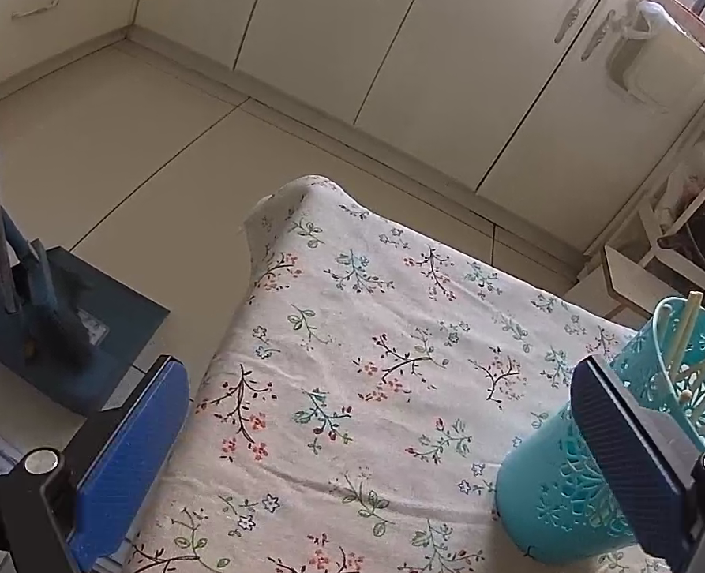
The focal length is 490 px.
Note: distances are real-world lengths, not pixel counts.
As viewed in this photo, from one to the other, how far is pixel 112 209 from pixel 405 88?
2.455 ft

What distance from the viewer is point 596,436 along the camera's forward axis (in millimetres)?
96

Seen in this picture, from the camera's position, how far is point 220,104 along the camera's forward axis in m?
1.22

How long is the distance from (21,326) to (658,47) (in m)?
1.23

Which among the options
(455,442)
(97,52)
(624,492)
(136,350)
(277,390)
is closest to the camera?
(624,492)

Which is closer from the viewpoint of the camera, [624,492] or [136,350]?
[624,492]

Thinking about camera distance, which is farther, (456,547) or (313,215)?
(313,215)

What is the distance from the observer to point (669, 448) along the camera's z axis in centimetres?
7.3

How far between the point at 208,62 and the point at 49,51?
1.526 feet

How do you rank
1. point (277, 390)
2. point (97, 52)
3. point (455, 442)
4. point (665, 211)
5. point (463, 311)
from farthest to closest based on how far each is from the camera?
point (97, 52), point (665, 211), point (463, 311), point (455, 442), point (277, 390)

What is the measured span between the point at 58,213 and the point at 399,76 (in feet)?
2.78

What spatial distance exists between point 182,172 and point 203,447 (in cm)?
88.6

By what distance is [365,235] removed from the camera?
1.357 feet

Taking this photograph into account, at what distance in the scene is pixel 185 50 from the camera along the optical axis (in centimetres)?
121.8

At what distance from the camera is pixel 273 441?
0.878ft

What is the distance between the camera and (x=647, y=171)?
3.504 feet

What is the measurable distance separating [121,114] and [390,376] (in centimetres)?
104.6

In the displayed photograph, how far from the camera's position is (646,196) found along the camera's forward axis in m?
1.09

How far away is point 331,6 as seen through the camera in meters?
1.03

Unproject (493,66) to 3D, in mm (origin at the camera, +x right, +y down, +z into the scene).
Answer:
(334, -515, 1029)

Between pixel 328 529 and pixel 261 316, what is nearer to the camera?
pixel 328 529

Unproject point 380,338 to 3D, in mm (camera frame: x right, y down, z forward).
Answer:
(20, 38, 352)

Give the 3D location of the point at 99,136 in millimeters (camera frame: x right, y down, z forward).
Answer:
(-588, -326, 973)
